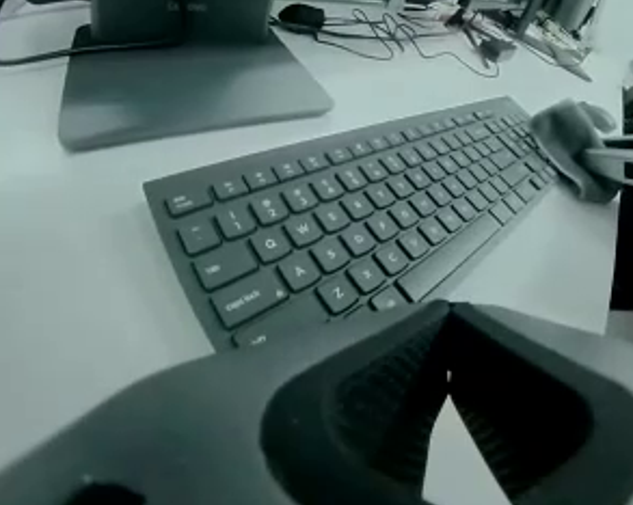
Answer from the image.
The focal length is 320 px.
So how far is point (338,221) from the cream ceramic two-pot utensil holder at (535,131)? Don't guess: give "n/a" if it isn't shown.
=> n/a
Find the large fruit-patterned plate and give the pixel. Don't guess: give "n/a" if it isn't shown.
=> n/a
Locate the cloth with one point. Don't guess: give "n/a" if it isn't shown.
=> (569,134)
What distance separates the keyboard at (353,214) from the camera? Don't guess: give "n/a" if it isn't shown.
=> around 7.6 inches
